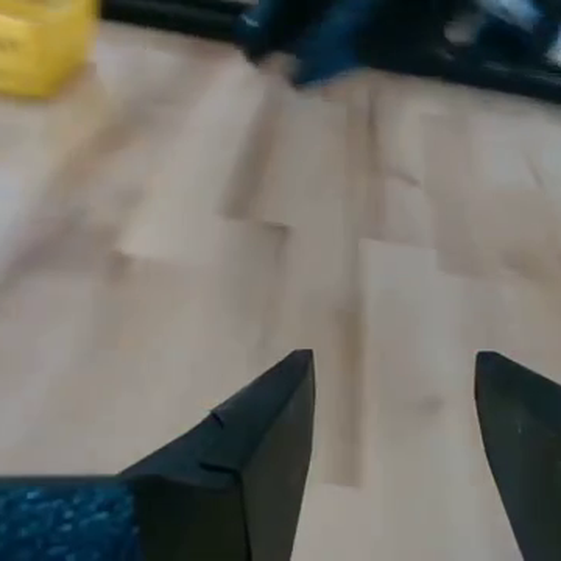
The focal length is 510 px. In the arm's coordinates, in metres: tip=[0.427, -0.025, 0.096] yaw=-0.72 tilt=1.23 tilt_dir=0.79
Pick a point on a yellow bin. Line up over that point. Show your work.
Yellow bin: pixel (5, 45)
Going straight down, the gripper lands at: (329, 558)
Error right in the picture ≈ -0.231 m
Error up in the picture ≈ 0.276 m
Picture right, in the arm's axes = (cos(yaw), sin(yaw)) = (cos(-0.72), sin(-0.72)) = (0.752, -0.659)
Picture up, in the arm's axes = (-sin(yaw), cos(yaw)) = (0.659, 0.752)
Move = error right × picture right + error up × picture up = -0.231 × (0.752, -0.659) + 0.276 × (0.659, 0.752) = (0.008, 0.360) m
Target = tip + move = (0.427, -0.025) + (0.008, 0.360) = (0.435, 0.335) m
Length of the move = √(0.008² + 0.360²) = 0.360 m
Lined up already (within 0.02 m)? 0.360 ≥ 0.02, so no
